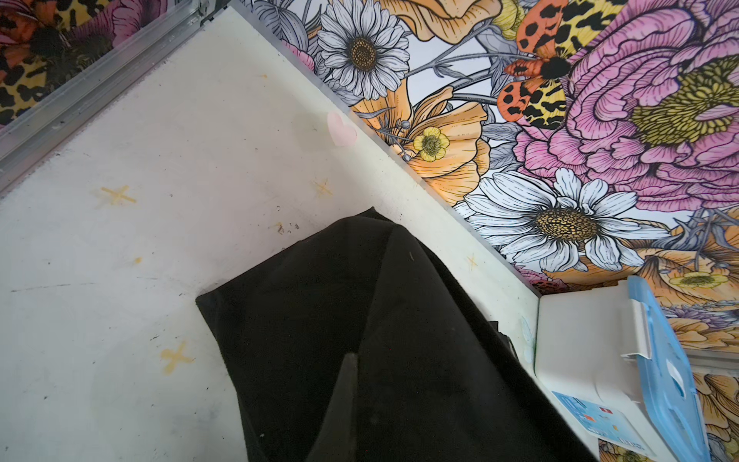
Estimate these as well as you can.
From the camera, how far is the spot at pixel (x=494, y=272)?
54.3 centimeters

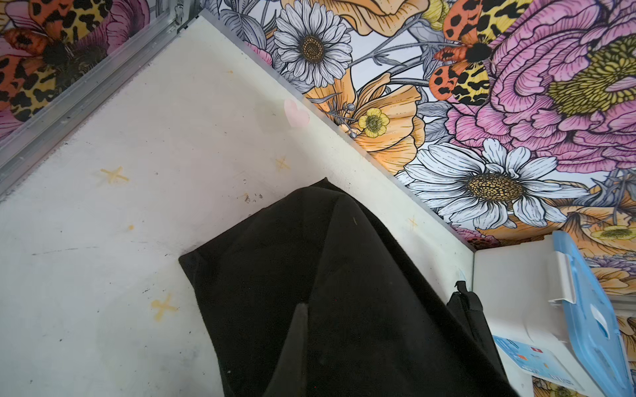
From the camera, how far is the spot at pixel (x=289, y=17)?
33.5 centimeters

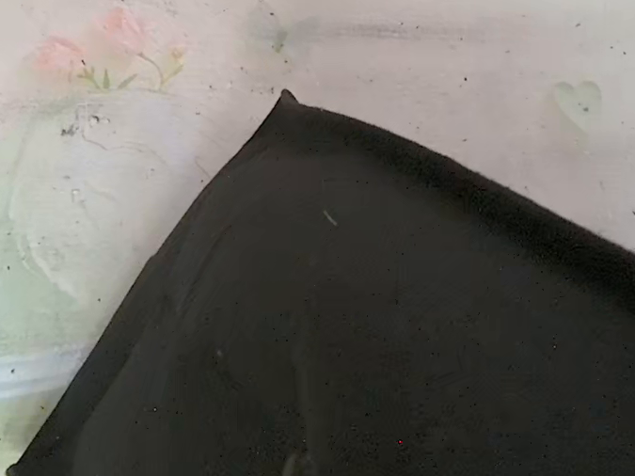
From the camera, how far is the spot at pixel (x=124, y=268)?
34.5 centimeters

